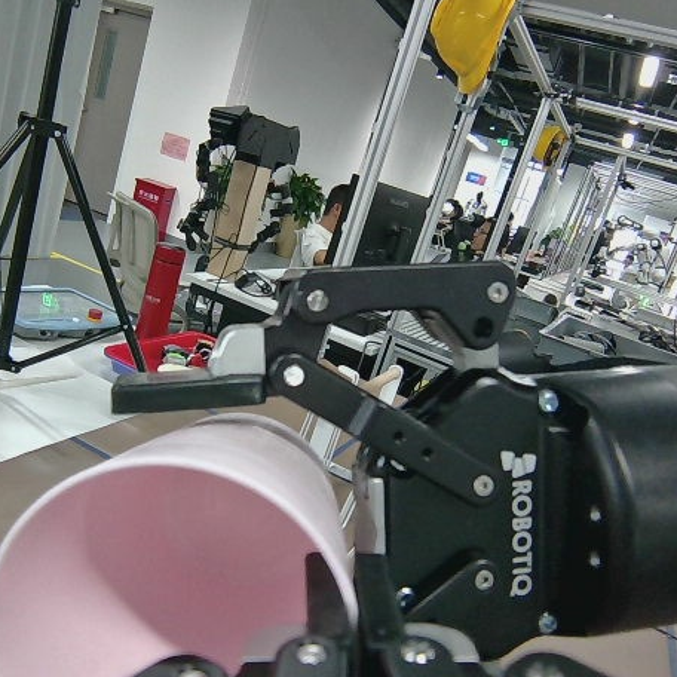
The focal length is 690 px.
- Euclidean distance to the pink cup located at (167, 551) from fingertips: 6.6cm
